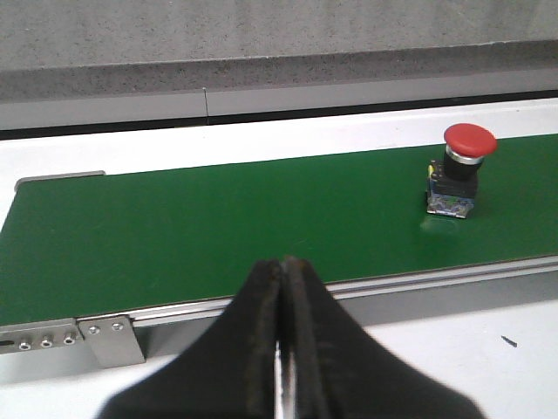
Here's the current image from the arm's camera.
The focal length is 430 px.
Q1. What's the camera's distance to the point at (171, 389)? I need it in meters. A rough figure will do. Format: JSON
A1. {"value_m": 0.06}

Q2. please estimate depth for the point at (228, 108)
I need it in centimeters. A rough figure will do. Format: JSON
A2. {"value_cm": 58}

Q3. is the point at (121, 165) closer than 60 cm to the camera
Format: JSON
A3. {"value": true}

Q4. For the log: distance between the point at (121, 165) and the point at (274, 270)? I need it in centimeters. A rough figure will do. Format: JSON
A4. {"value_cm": 45}

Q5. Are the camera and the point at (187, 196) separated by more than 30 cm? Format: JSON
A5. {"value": true}

